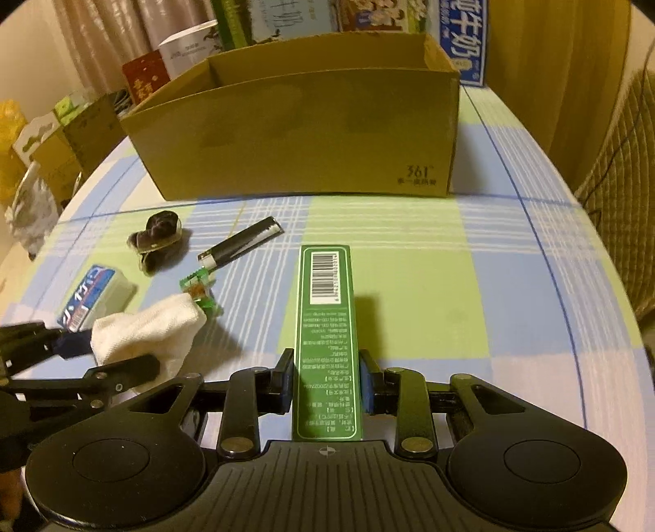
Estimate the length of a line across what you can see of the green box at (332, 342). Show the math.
True size ≈ 2.7 cm
Opposite edges: (294, 341), (357, 343)
Size in the image = √((357 - 294)² + (343 - 341)²) = 63 px
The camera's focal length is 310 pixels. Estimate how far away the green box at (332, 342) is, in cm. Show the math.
Depth = focal length × true size / size in the image = 310 × 2.7 / 63 = 13.3 cm
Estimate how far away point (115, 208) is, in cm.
36.9
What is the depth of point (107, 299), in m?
0.234
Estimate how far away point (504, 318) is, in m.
0.197
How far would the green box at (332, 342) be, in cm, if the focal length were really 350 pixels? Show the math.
Depth = focal length × true size / size in the image = 350 × 2.7 / 63 = 15.0 cm
